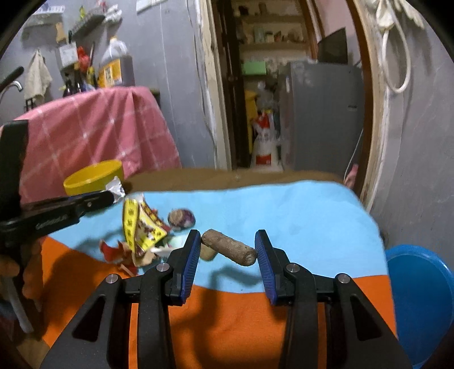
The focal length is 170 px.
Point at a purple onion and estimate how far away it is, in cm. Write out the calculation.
Pixel: (182, 218)
Edges: (178, 208), (183, 230)
Size in pixels = √((183 - 178)² + (230 - 208)²) = 23 px
True size ≈ 2.9 cm
Depth = focal length · true size / size in pixels = 170 · 2.9 / 23 = 21.4 cm
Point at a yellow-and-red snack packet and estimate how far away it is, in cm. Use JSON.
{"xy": [142, 231], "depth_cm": 16.7}
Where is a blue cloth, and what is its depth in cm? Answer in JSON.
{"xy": [298, 216], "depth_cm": 17.4}
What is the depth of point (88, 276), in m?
0.133
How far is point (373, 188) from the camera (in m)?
0.610
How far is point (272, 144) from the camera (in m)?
1.515
